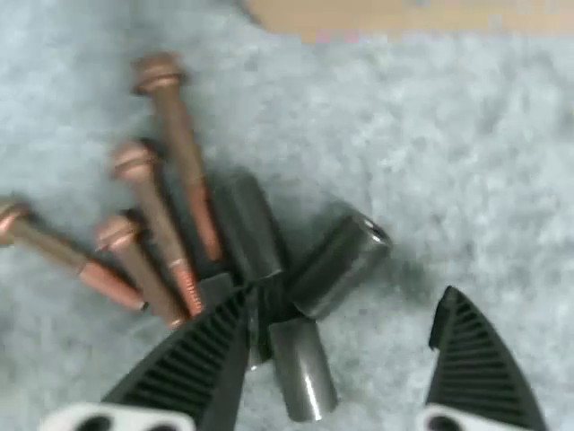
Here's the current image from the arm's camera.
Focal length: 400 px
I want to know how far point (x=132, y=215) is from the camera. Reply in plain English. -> It's about 15.4 cm away.
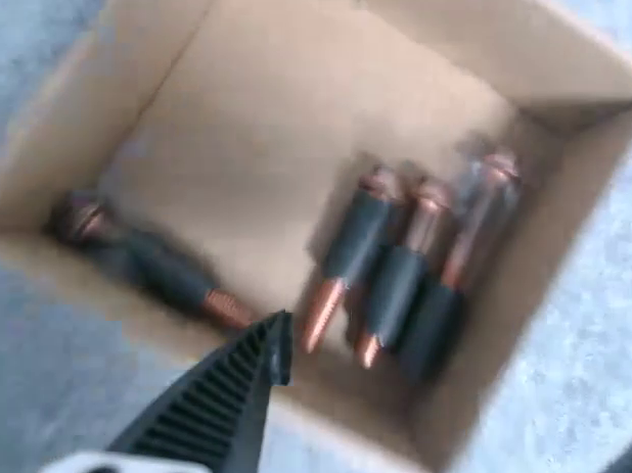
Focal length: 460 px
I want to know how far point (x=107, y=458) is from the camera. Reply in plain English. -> It's about 7.4 cm away.
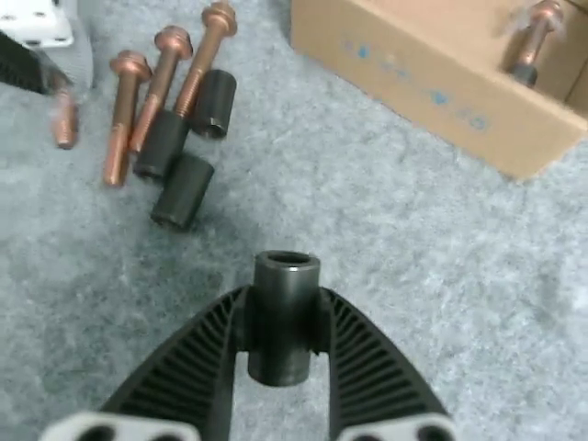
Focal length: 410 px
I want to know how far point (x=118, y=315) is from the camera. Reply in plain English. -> It's about 17.5 cm away.
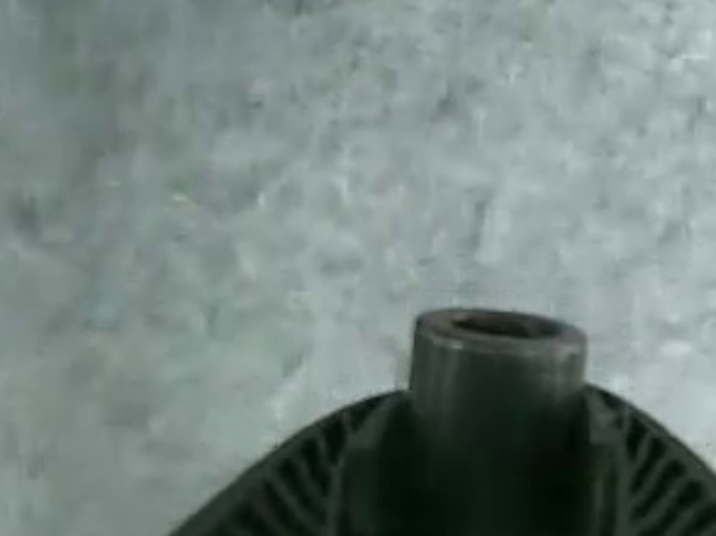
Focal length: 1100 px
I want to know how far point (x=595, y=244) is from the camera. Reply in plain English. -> It's about 28.5 cm away.
